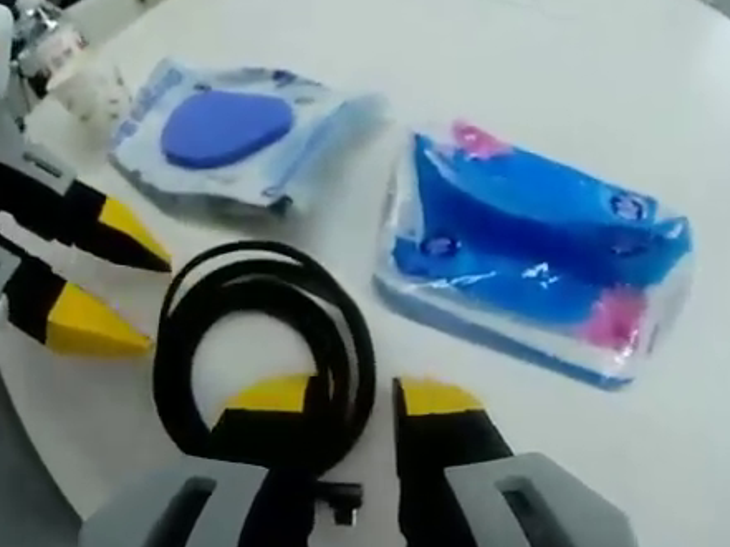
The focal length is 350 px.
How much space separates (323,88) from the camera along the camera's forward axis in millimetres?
214

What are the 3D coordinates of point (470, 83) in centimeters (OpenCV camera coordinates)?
(7.7, -13.1, 21.5)

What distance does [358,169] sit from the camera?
19.0cm

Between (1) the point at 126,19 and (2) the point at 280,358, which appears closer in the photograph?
(2) the point at 280,358

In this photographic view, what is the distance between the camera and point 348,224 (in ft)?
0.572

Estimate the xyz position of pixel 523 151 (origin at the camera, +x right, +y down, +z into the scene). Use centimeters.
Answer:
(8.8, -6.4, 17.1)

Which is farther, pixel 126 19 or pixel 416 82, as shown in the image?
pixel 126 19

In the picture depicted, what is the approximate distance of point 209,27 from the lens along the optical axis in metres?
0.334

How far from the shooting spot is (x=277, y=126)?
7.74 inches

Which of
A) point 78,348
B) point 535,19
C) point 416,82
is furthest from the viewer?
point 535,19

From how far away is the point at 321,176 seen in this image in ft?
0.624

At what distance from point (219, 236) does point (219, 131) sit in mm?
77

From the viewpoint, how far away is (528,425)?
12.2 centimetres

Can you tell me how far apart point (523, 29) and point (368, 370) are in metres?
0.324

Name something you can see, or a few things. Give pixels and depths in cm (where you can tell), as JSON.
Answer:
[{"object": "cable", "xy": [262, 269]}, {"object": "blue-and-pink packet", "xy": [537, 247], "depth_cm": 13.5}]

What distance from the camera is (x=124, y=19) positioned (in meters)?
1.218

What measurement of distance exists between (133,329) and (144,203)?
120mm

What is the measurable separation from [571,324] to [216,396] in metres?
0.156
